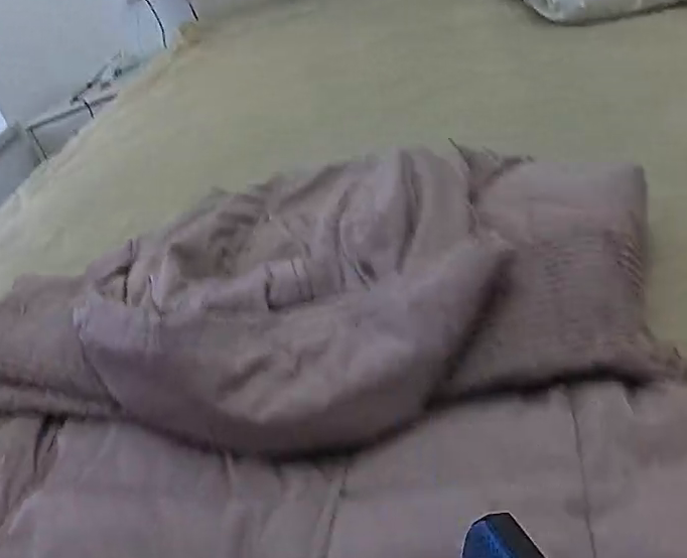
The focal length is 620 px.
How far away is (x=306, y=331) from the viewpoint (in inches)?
14.00

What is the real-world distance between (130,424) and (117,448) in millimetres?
22

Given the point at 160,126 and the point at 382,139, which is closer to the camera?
the point at 382,139

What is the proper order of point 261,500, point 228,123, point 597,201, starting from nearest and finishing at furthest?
1. point 261,500
2. point 597,201
3. point 228,123

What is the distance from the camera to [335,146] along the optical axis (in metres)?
0.760

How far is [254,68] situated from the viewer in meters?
1.222

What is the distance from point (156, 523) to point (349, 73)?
0.847m

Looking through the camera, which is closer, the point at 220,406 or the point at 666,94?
the point at 220,406

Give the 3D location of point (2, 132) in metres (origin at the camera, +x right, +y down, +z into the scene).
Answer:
(-1.106, -0.520, 1.820)

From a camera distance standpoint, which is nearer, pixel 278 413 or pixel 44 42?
pixel 278 413

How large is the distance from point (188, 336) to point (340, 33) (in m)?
1.099

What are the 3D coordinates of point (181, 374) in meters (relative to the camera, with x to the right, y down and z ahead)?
(-0.090, 0.053, 0.339)

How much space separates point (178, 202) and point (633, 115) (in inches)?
21.79

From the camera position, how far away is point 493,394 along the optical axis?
35.0 centimetres

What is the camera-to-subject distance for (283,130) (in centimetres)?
85.7

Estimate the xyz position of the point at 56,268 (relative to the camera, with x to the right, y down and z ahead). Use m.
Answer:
(-0.338, -0.017, 0.688)

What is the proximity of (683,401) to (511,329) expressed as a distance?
0.112m

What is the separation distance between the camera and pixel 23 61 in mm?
1933

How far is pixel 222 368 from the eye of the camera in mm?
340

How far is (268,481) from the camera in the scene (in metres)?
0.340

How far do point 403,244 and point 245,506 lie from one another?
7.31 inches

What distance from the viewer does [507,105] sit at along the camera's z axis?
736 mm

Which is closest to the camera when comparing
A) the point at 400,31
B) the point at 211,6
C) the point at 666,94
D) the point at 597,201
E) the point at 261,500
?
the point at 261,500
